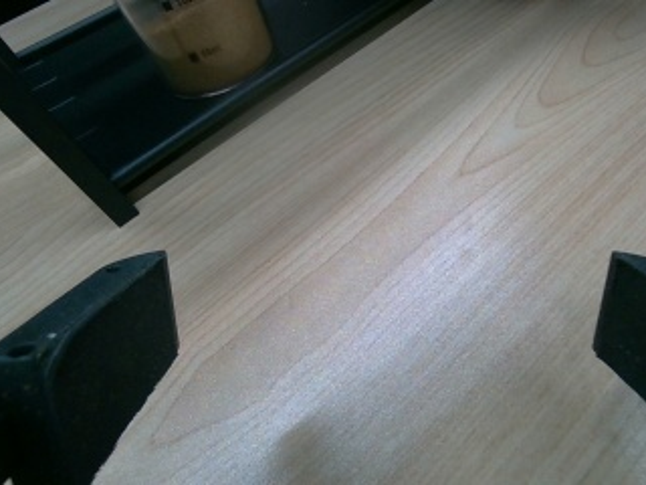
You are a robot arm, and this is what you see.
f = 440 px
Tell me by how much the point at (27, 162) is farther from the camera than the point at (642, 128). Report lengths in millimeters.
122 millimeters

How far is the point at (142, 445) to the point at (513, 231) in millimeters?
156 millimeters

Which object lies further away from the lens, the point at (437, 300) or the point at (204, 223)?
The point at (204, 223)

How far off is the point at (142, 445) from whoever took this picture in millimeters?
153 millimeters

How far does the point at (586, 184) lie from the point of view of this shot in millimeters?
171 millimeters

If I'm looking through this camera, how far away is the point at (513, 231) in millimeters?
167 millimeters

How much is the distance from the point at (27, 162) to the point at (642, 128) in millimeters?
359 millimeters

